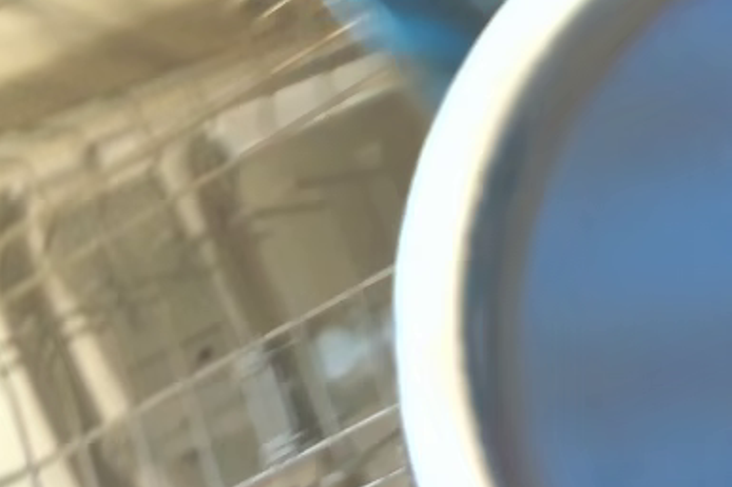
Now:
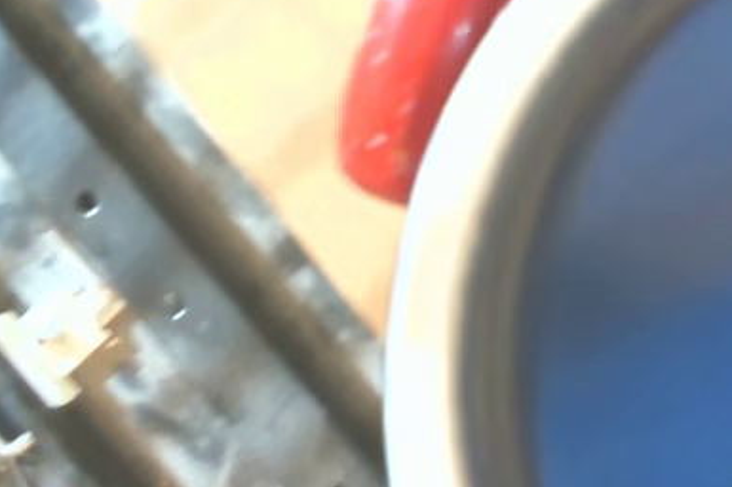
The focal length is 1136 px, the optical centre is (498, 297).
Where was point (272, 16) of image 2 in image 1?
out of view
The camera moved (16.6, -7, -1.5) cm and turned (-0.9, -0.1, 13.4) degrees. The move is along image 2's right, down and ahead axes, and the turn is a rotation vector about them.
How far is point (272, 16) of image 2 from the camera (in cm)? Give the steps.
In image 1: out of view, so can't triangulate
Depth ~ 18.1 cm
